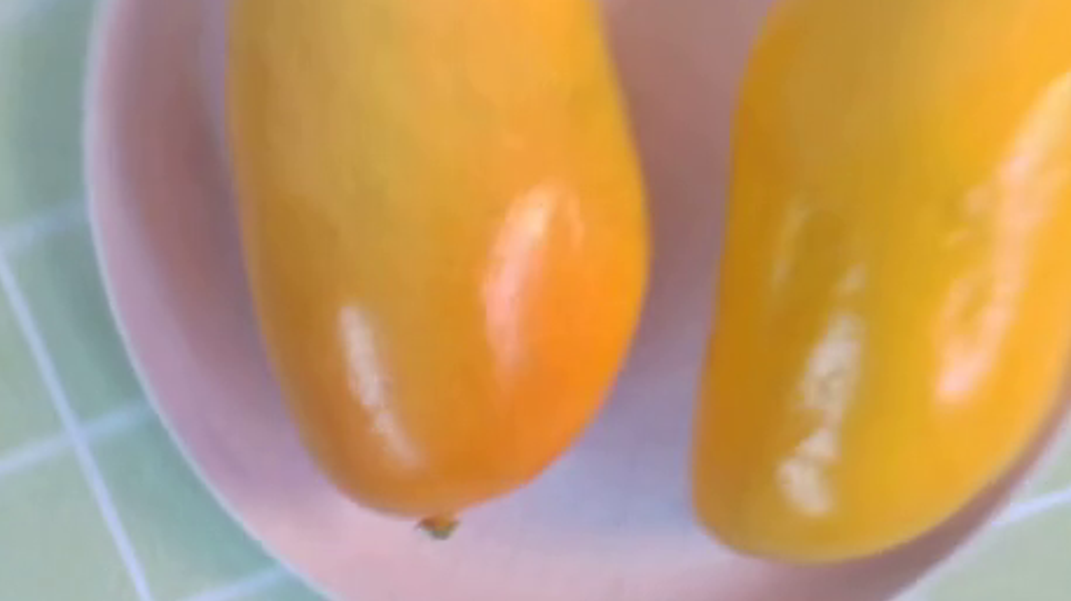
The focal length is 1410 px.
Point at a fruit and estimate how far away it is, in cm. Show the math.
Pixel: (436, 155)
Edge pixels: (237, 189), (621, 105)
Span in pixels = sqrt((621 - 237)^2 + (189 - 105)^2) = 393 px
Physical span ≈ 6.4 cm
Depth = focal length * physical span / span in pixels = 1410 * 6.4 / 393 = 23.0 cm
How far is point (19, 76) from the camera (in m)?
0.28
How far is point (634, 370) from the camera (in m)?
0.28
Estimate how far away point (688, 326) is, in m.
0.28
